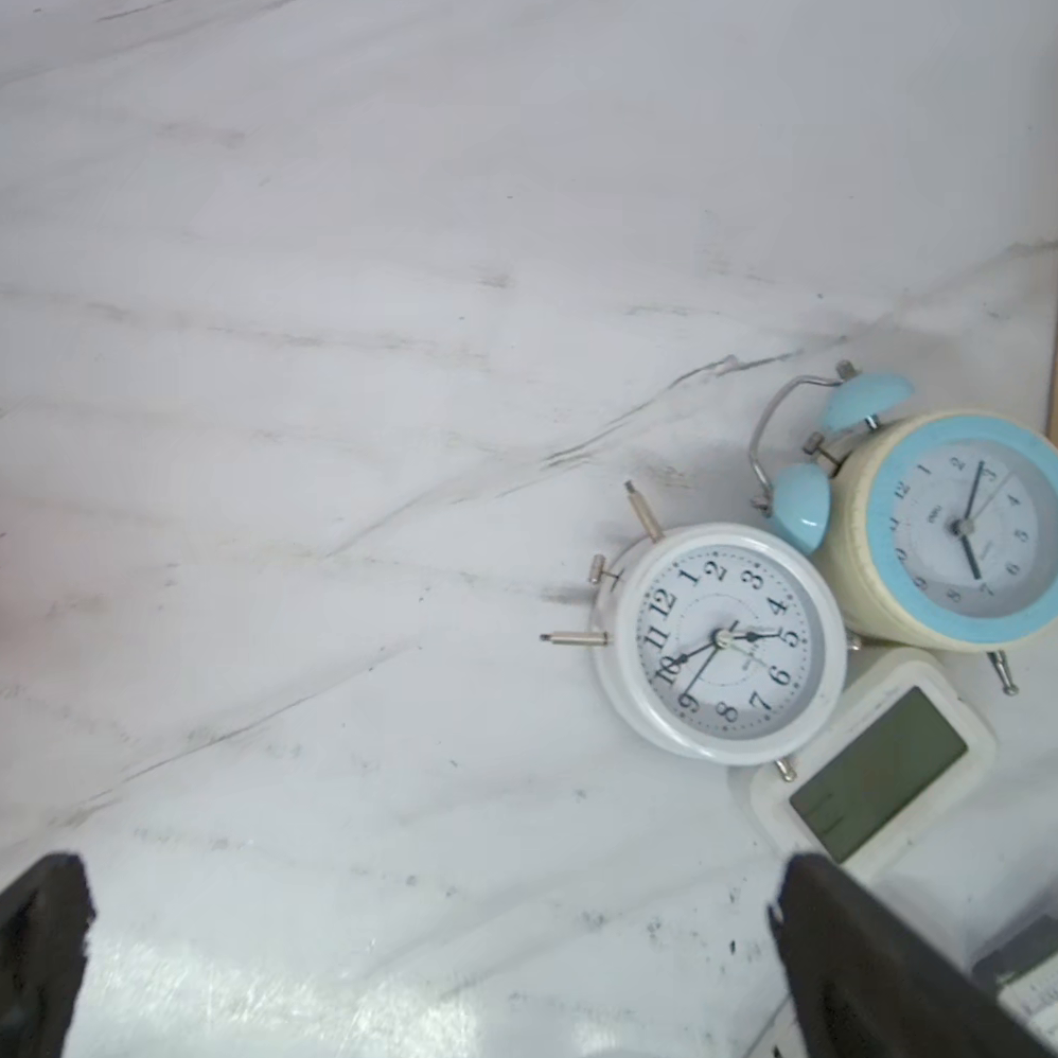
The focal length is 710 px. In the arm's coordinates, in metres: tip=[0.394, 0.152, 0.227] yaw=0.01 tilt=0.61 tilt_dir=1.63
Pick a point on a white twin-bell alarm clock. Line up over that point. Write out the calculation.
White twin-bell alarm clock: at (721, 642)
Going straight down, the gripper lands at: (450, 702)
Error right in the image ~ 0.101 m
Error up in the image ~ 0.026 m
Image right, in the arm's axes = (cos(yaw), sin(yaw)) = (cos(0.01), sin(0.01)) = (1.000, 0.010)
Image up, in the arm's axes = (-sin(yaw), cos(yaw)) = (-0.010, 1.000)
Move = error right * image right + error up * image up = 0.101 * (1.000, 0.010) + 0.026 * (-0.010, 1.000) = (0.101, 0.027) m
Target = tip + move = (0.394, 0.152) + (0.101, 0.027) = (0.495, 0.179) m
Length of the move = sqrt(0.101**2 + 0.027**2) = 0.105 m
Lined up before moving (within 0.02 m)? 0.105 >= 0.02, so no
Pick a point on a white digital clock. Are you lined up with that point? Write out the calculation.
White digital clock: at (878, 773)
Going straight down, the gripper lands at: (450, 702)
Error right in the image ~ 0.164 m
Error up in the image ~ -0.020 m
Image right, in the arm's axes = (cos(yaw), sin(yaw)) = (cos(0.01), sin(0.01)) = (1.000, 0.010)
Image up, in the arm's axes = (-sin(yaw), cos(yaw)) = (-0.010, 1.000)
Move = error right * image right + error up * image up = 0.164 * (1.000, 0.010) + (-0.020) * (-0.010, 1.000) = (0.164, -0.018) m
Target = tip + move = (0.394, 0.152) + (0.164, -0.018) = (0.558, 0.134) m
Length of the move = sqrt(0.164**2 + (-0.018)**2) = 0.165 m
Lined up (within 0.02 m)? 0.165 >= 0.02, so no
